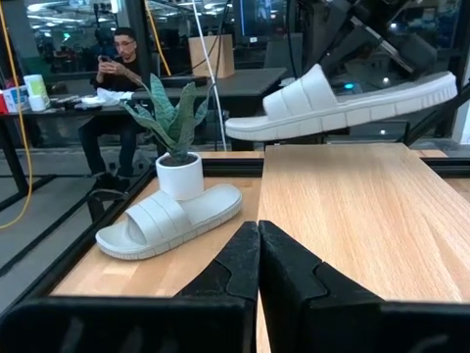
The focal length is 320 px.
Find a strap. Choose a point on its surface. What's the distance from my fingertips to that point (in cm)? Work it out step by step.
Where the fingertips would meet: at (258, 235), depth ≈ 11.0 cm
Strap: at (158, 215), depth ≈ 50.1 cm
Ahead = object depth - fingertip depth = 50.1 - 11.0 = 39.1 cm
Right of the fingertips ≈ -12.2 cm
Down from the fingertips ≈ 3.7 cm
Straight-line distance = √(ahead² + right² + down²) = √(39.1² + (-12.2)² + 3.7²) = 41.1 cm
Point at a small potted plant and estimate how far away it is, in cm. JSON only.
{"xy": [172, 123], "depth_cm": 60.4}
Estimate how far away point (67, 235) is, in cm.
223.5
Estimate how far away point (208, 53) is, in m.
1.206
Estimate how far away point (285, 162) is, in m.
0.419
